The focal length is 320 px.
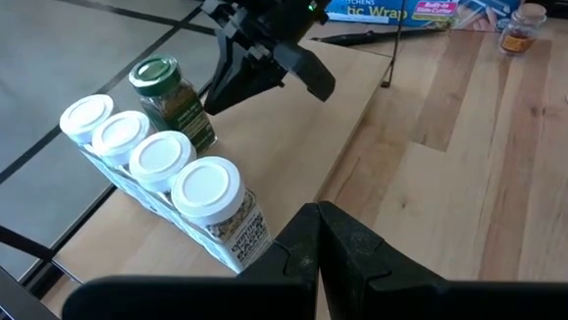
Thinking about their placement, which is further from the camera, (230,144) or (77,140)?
(230,144)

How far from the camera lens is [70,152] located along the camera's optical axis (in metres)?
1.584

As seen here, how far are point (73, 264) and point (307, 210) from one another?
0.303 m

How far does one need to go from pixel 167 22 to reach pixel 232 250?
2428mm

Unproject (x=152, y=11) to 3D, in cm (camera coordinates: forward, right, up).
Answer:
(239.9, -99.8, 112.9)

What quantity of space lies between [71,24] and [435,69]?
2.880 metres

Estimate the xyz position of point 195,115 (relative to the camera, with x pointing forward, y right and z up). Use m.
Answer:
(0.323, -0.090, 0.045)

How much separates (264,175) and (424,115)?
22.8cm

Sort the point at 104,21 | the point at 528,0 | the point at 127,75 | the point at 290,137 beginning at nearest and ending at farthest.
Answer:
1. the point at 290,137
2. the point at 528,0
3. the point at 127,75
4. the point at 104,21

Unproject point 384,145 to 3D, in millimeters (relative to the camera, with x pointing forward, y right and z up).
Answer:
(387, 122, 17)

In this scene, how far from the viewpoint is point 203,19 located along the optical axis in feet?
7.301

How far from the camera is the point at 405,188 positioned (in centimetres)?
34.8

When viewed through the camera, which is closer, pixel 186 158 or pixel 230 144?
pixel 186 158

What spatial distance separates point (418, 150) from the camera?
37.6 centimetres

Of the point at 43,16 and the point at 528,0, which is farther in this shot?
the point at 43,16

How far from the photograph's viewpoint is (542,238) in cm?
29.8

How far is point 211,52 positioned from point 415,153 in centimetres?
181.8

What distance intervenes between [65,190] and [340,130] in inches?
60.16

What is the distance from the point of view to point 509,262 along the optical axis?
0.289 meters

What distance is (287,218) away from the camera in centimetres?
29.7

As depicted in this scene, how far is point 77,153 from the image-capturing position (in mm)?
1573

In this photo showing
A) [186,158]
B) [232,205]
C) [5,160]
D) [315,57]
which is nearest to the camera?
[232,205]

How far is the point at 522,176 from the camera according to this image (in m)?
0.339
